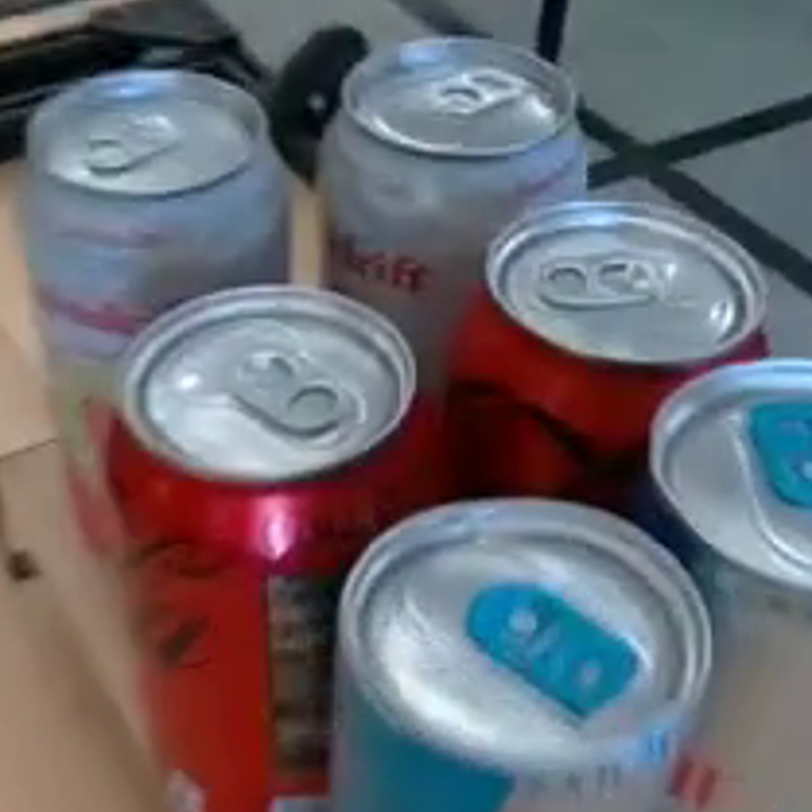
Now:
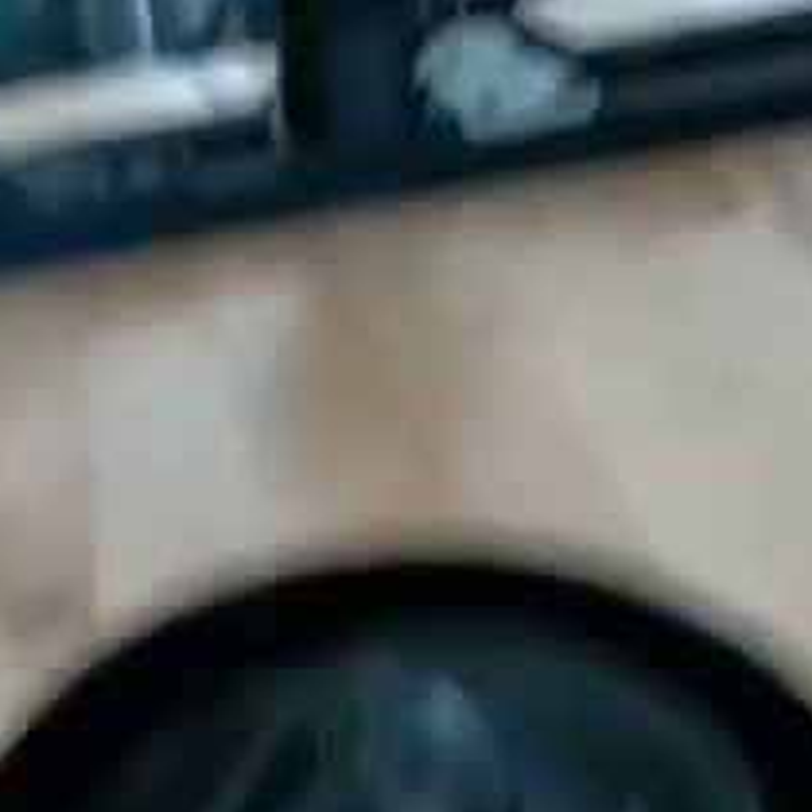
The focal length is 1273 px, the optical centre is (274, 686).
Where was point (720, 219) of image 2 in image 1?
out of view
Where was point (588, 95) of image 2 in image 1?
out of view
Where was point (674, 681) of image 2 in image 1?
moved
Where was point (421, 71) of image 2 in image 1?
out of view
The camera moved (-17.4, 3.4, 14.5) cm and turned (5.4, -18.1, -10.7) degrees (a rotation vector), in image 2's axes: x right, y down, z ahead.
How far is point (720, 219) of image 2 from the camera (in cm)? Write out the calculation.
Match in image 1: out of view, so can't triangulate
Estimated depth ≈ 43.6 cm
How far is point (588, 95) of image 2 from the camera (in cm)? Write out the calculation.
Match in image 1: out of view, so can't triangulate
Estimated depth ≈ 47.2 cm
